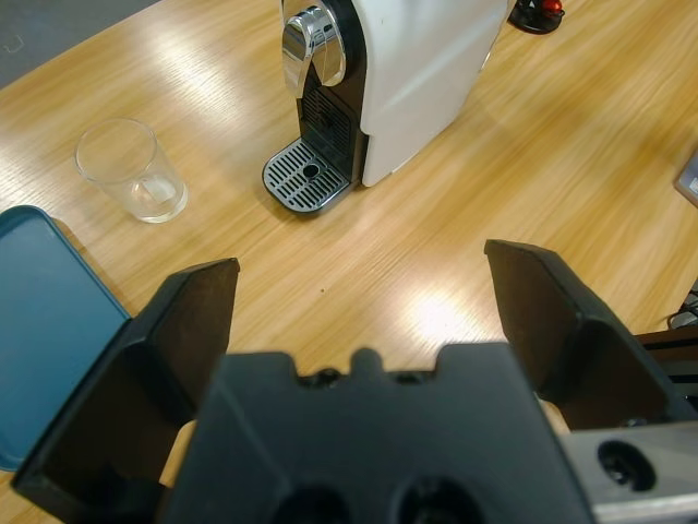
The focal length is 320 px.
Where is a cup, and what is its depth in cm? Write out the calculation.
Position in the image: (120, 155)
Opposite edges: (112, 198), (156, 141)
Span in the image = sqrt((156 - 112)**2 + (198 - 141)**2) = 72 px
Physical span ~ 7.4 cm
Distance = focal length * physical span / span in the image = 320 * 7.4 / 72 = 32.9 cm
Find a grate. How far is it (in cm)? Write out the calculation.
Position in the image: (303, 182)
Opposite edges: (275, 155), (327, 203)
Span in the image = sqrt((327 - 275)**2 + (203 - 155)**2) = 71 px
Physical span ~ 8.4 cm
Distance = focal length * physical span / span in the image = 320 * 8.4 / 71 = 37.9 cm
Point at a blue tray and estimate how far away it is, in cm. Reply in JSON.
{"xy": [59, 313], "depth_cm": 32.5}
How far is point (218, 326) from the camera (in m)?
0.104
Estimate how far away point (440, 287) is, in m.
0.376
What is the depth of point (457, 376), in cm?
5.2
